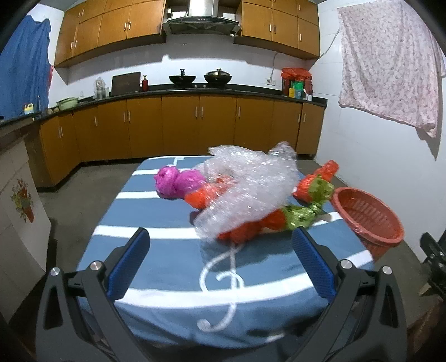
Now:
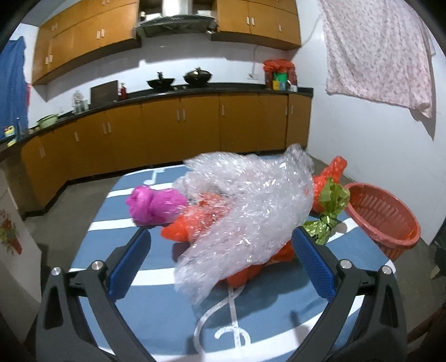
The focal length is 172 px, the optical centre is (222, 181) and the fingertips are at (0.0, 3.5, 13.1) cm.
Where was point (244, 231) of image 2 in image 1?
[245, 196]
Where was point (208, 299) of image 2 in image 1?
[214, 250]
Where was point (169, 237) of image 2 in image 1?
[191, 202]
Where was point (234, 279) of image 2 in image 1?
[235, 234]
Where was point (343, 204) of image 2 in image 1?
[328, 196]
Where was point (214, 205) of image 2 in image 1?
[227, 182]
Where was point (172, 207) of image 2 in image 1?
[194, 183]
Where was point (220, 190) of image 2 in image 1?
[233, 172]
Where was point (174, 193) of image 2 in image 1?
[196, 173]
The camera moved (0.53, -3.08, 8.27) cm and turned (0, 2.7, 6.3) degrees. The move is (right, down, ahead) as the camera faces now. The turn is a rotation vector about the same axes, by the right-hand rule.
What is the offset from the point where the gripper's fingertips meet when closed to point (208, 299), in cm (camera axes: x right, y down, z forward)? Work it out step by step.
Same point in image 1: (214, 250)
Lens distortion: too large to triangulate
Depth by eye ≈ 16.7 cm
Right of the camera ≈ -1.7 cm
Down from the camera ≈ 13.9 cm
From the fingertips = (right, down, depth) - fingertips = (-1.7, 13.9, 16.7) - (0.0, 3.5, 13.1) = (-1.7, 10.4, 3.6) cm
Would closing now pinch that exact spot? no
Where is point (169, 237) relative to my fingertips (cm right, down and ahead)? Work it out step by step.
Same point in image 1: (191, 202)
Lens distortion: too large to triangulate
Depth by eye ≈ 20.9 cm
Right of the camera ≈ -6.9 cm
Down from the camera ≈ 7.4 cm
From the fingertips = (right, down, depth) - fingertips = (-6.9, 7.4, 20.9) - (0.0, 3.5, 13.1) = (-6.9, 3.9, 7.8) cm
Would closing now pinch that exact spot? no
